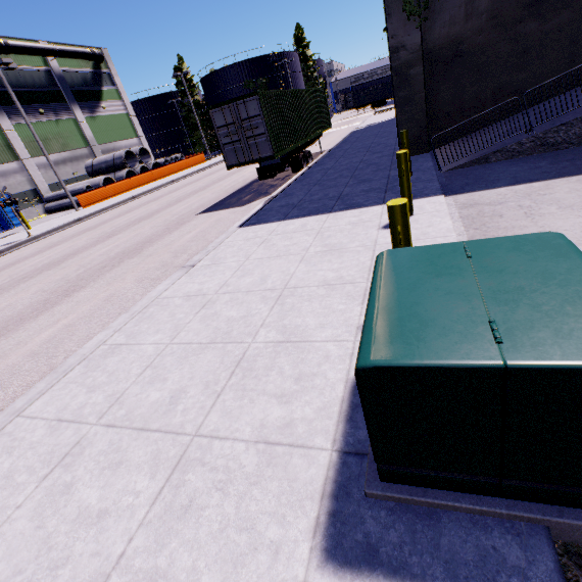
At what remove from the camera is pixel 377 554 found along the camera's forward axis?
1.84m

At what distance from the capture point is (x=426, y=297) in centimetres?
194

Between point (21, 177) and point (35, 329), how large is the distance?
32659 millimetres

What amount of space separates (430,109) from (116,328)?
11.4 metres

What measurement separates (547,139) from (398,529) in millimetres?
9260

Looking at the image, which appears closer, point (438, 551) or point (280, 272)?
point (438, 551)

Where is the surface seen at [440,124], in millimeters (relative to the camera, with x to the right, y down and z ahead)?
(5124, -5717, 10850)

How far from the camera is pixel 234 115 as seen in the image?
12.3 m

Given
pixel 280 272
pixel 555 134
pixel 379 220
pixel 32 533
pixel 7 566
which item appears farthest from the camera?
pixel 555 134

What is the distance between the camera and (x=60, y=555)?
2339mm

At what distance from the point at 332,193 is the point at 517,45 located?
7032mm

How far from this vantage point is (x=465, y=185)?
23.2 feet

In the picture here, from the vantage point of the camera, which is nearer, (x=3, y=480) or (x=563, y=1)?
(x=3, y=480)

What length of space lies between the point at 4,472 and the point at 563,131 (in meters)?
11.3

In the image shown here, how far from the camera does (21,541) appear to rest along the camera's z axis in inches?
99.0

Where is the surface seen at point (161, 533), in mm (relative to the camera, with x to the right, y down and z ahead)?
(-866, 1629, 2280)

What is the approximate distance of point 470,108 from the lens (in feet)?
34.1

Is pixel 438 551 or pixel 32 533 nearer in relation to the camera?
pixel 438 551

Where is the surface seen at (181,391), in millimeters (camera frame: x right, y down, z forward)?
(-1149, 1051, 3506)

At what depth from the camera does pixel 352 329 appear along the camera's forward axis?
11.9ft

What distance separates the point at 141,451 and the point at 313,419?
1552mm

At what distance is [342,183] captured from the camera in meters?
10.3

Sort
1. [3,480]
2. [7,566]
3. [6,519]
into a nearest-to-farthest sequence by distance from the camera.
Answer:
[7,566] < [6,519] < [3,480]
